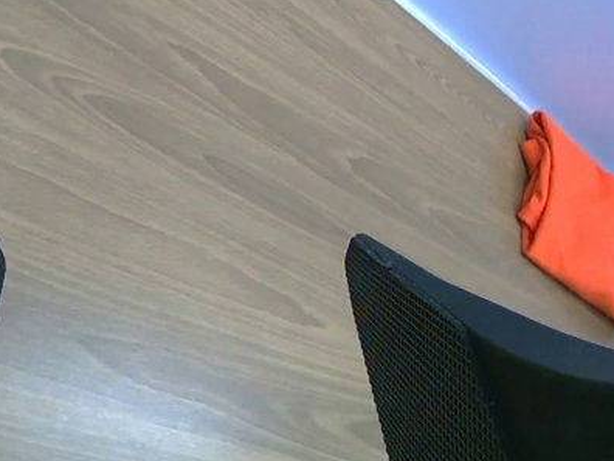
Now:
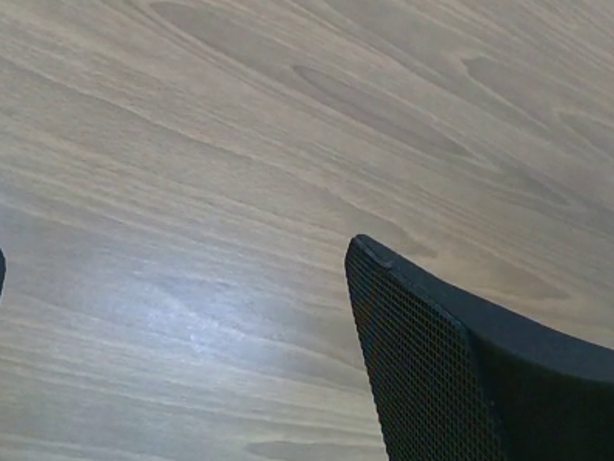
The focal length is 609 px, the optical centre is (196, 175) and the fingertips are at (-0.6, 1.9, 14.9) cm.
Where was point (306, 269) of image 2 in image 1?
[211, 333]
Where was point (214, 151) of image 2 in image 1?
[134, 225]
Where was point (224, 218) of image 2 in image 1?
[140, 285]
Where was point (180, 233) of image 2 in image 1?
[101, 297]
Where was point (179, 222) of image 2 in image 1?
[100, 287]
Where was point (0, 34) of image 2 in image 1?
out of view
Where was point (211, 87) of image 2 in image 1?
[134, 170]
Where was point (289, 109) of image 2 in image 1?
[199, 192]
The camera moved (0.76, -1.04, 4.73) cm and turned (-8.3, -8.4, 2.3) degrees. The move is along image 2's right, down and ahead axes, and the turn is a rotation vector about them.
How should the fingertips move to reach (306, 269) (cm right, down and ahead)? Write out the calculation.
In image 1: (211, 333)
Lens distortion: small
With the camera's turn undone = (211, 333) rotated by (8.3, 8.4, -2.3) degrees = (304, 241)
Disparity in y = 241 - 269 = -28 px
Pixels from centre = 241 - 175 = 66 px
Depth = (focal length * move down - pixels from centre * move ahead) / disparity = (609 * (-1.04) - 66 * 4.73) / (-28) = (-633.36 - 312.18) / (-28) = -945.54 / (-28) = 33.8 cm
Right of the camera = (x - centre x) * depth / focal length = (306 - 196) * 33.8 / 609 = 6.1 cm
Down from the camera = (y - centre y) * depth / focal length = (269 - 175) * 33.8 / 609 = 5.2 cm
Offset = (right, down, depth) - fingertips = (6.1, 5.2, 33.8) - (-0.6, 1.9, 14.9) = (6.7, 3.3, 18.9) cm
If I closed now, would that point be between the fingertips? no
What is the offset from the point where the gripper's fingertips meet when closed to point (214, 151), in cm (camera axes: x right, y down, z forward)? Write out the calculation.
In image 1: (134, 225)
Lens distortion: small
With the camera's turn undone = (134, 225) rotated by (8.3, 8.4, -2.3) degrees = (224, 137)
Disparity in y = 137 - 151 = -14 px
Pixels from centre = 137 - 175 = -38 px
Depth = (focal length * move down - pixels from centre * move ahead) / disparity = (609 * (-1.04) - (-38) * 4.73) / (-14) = (-633.36 - (-179.74)) / (-14) = -453.62 / (-14) = 32.4 cm
Right of the camera = (x - centre x) * depth / focal length = (214 - 196) * 32.4 / 609 = 1.0 cm
Down from the camera = (y - centre y) * depth / focal length = (151 - 175) * 32.4 / 609 = -1.3 cm
Offset = (right, down, depth) - fingertips = (1.0, -1.3, 32.4) - (-0.6, 1.9, 14.9) = (1.6, -3.2, 17.5) cm
If I closed now, would that point be between the fingertips? no
